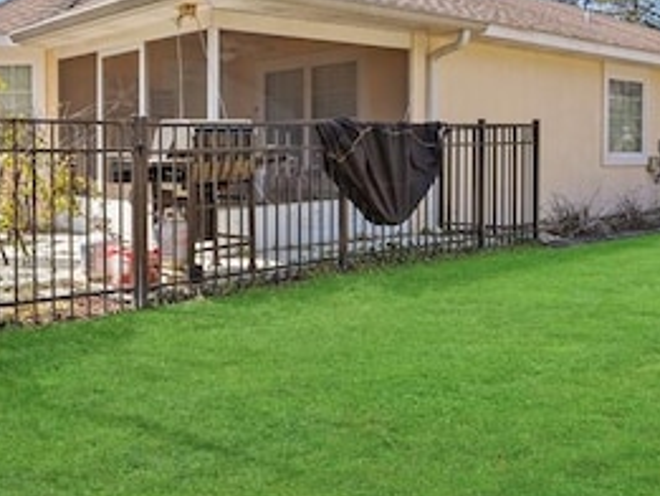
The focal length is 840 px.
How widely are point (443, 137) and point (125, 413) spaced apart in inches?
240

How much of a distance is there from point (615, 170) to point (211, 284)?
30.7ft

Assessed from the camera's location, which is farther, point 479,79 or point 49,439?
point 479,79

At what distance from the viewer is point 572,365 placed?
202 inches

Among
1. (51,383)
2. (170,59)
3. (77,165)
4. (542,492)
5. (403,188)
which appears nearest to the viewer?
(542,492)

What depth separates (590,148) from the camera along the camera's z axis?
45.5ft

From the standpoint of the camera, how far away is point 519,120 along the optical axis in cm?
1242

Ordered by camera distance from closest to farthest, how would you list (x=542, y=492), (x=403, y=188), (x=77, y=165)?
(x=542, y=492) → (x=77, y=165) → (x=403, y=188)

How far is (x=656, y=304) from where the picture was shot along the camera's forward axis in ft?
22.7

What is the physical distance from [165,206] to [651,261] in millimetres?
5009

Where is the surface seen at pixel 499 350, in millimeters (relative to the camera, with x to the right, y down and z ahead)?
(1009, 610, 5412)

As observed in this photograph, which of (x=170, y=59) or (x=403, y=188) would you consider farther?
(x=170, y=59)

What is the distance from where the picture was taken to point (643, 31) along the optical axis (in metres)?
19.6

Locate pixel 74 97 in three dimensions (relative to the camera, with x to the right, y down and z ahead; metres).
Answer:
(-3.96, -2.33, 12.39)

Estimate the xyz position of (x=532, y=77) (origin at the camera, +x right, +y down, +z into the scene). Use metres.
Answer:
(2.92, -2.54, 12.64)

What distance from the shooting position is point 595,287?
24.9 ft

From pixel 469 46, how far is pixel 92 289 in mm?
6485

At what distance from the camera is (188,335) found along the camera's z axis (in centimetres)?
563

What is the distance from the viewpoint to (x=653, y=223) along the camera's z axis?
1367cm

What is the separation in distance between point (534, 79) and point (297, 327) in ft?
26.6

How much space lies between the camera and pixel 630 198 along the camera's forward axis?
14.8 meters

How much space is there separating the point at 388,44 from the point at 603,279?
399 centimetres
